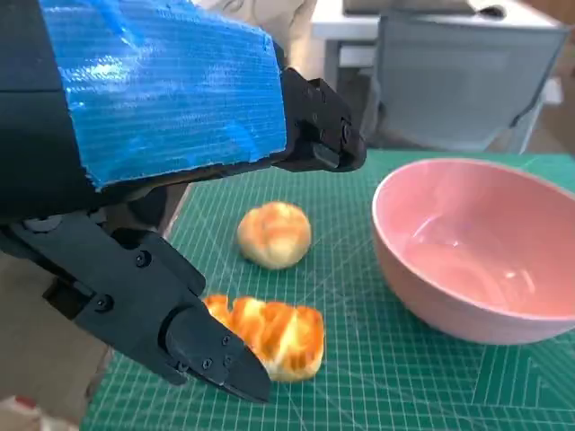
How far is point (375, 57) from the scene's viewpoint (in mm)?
1047

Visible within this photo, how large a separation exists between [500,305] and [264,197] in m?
0.294

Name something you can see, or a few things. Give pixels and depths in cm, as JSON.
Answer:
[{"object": "loaf", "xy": [270, 335], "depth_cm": 27.1}]

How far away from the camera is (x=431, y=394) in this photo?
10.75 inches

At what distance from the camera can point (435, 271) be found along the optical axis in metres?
0.360

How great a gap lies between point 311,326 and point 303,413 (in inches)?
2.51

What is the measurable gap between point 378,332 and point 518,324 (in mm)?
119

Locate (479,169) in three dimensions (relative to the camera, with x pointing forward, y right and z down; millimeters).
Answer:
(367, 202, -51)

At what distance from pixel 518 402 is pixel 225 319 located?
0.236m

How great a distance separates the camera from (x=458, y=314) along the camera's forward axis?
242 millimetres

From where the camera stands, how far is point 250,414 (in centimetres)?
26.3

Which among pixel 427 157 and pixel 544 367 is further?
pixel 427 157

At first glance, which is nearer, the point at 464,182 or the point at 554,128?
the point at 464,182

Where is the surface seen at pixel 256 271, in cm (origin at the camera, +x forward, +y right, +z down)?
(37.4, -3.2, 5.7)

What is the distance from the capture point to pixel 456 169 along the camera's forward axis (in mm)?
374

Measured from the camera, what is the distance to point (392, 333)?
31.6 centimetres

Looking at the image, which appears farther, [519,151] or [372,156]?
[519,151]

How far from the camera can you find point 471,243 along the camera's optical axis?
379mm
